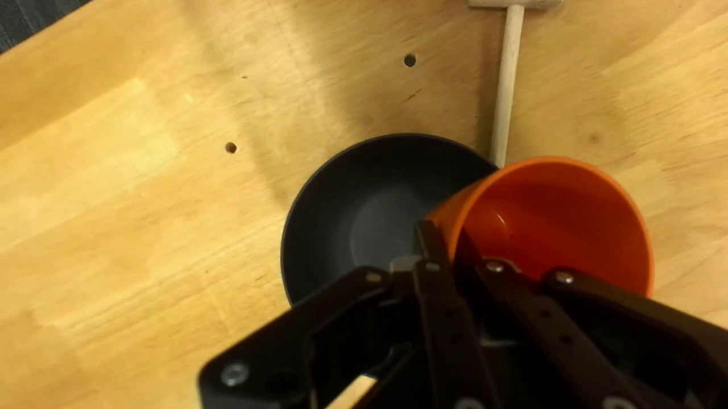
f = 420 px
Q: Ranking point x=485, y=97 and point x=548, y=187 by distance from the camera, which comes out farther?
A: Point x=485, y=97.
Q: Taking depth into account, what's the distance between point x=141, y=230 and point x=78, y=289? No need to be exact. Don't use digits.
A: Three inches.
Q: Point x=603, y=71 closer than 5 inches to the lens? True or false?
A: False.
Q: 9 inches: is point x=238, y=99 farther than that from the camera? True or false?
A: True.
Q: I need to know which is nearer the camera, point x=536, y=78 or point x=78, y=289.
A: Point x=536, y=78.
